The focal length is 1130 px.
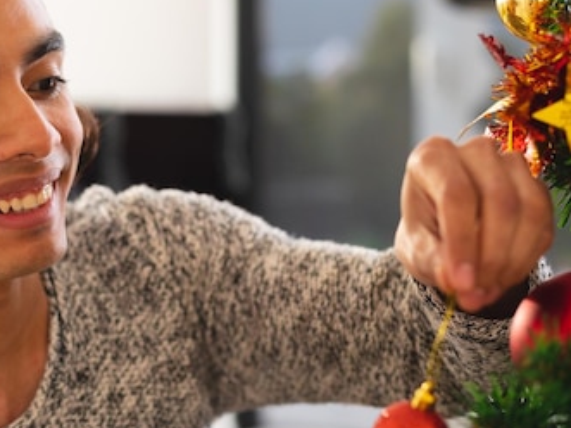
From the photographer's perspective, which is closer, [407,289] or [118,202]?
[407,289]

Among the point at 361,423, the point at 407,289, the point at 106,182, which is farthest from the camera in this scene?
the point at 361,423

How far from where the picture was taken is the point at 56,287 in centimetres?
113

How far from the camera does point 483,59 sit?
3351 millimetres

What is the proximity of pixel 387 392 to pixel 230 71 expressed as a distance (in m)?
2.74

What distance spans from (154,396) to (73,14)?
1846 mm

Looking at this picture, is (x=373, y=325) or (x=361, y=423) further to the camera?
(x=361, y=423)

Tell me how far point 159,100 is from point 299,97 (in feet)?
1.95

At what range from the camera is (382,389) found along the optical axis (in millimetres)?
964

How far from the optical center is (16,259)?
945 mm

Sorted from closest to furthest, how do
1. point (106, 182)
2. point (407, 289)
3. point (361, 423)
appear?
1. point (407, 289)
2. point (106, 182)
3. point (361, 423)

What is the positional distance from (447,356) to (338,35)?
2747mm

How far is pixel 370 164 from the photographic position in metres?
3.50

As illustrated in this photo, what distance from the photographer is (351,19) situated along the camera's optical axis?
349 cm

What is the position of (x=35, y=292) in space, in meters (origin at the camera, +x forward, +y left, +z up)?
(1.12, 0.25, -0.08)

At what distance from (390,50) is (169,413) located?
2.49 m

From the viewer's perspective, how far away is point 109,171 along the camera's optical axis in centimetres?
248

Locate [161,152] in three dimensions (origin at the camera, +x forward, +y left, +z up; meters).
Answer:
(2.64, 0.29, 0.14)

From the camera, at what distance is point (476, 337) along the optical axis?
2.50 ft

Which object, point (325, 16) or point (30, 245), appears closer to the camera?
point (30, 245)

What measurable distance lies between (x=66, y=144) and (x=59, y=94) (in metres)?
0.04

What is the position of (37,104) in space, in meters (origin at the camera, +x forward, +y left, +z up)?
(0.98, 0.22, 0.09)

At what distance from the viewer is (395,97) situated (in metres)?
3.45
